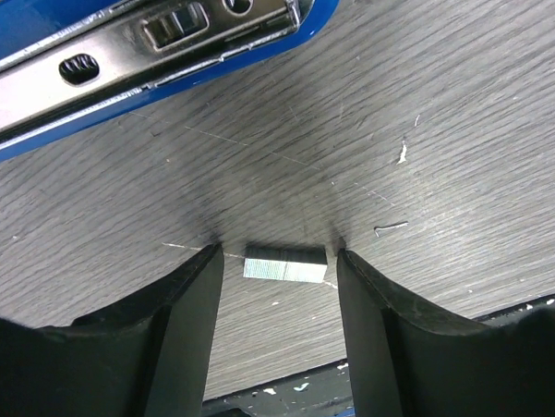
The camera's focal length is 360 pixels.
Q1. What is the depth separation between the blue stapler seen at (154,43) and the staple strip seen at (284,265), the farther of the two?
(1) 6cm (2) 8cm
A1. 2

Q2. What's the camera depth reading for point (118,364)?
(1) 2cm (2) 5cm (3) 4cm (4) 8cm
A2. 2

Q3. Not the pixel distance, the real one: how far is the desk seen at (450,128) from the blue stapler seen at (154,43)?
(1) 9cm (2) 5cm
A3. 1

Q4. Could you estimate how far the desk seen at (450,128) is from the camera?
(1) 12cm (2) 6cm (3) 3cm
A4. 1

